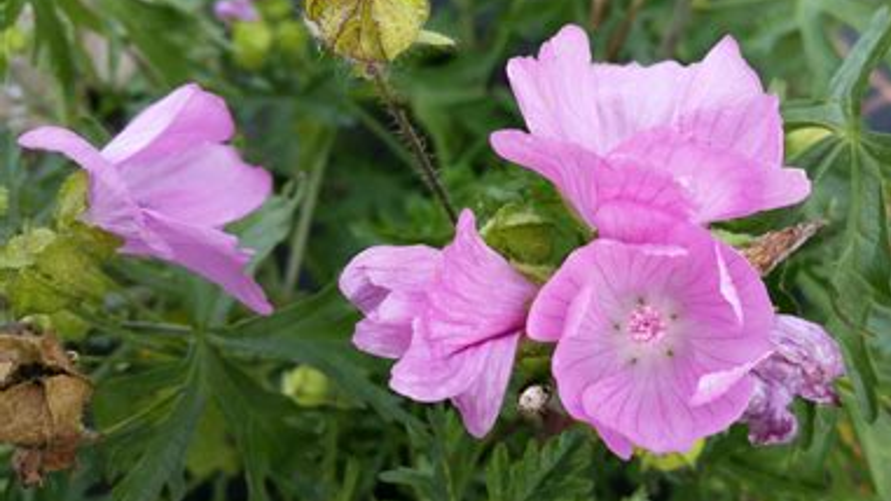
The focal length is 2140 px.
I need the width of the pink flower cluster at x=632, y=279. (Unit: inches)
Roughly 3in.
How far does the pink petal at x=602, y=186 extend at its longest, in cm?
Roughly 3cm.
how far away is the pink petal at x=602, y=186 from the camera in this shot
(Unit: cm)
Roughly 33cm.
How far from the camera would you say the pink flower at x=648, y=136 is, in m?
Roughly 0.33m.
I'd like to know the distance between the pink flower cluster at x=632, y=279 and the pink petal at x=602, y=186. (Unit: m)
Roughly 0.02m.
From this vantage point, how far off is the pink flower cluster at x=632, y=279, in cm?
Roughly 34cm.
